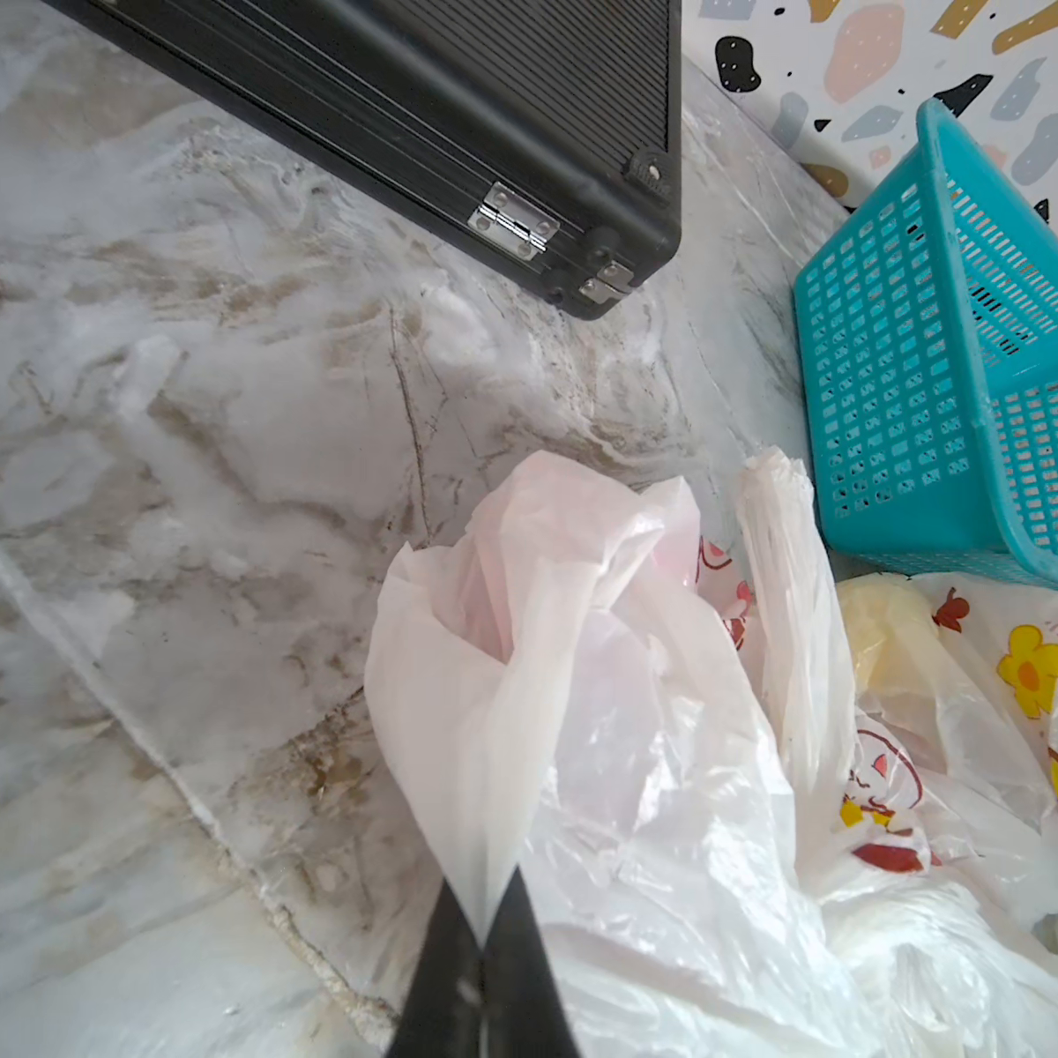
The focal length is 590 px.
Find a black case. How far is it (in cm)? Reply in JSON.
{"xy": [495, 115], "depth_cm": 20.6}
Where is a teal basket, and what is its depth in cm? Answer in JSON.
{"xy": [988, 465], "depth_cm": 27.0}
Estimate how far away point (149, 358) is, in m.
0.185
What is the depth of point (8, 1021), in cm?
14.0
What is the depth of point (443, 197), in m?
0.236
